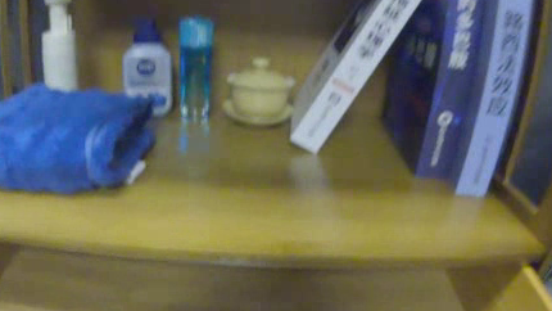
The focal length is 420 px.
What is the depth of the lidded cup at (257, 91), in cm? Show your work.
True size: about 7.1 cm
Opposite edges: (227, 86), (289, 97)
Size in pixels = sqrt((289 - 227)^2 + (97 - 86)^2) = 63 px
Depth = focal length * true size / size in pixels = 420 * 7.1 / 63 = 47.3 cm
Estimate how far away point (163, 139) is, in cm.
44.6
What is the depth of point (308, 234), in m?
0.299
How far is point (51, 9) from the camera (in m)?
0.400
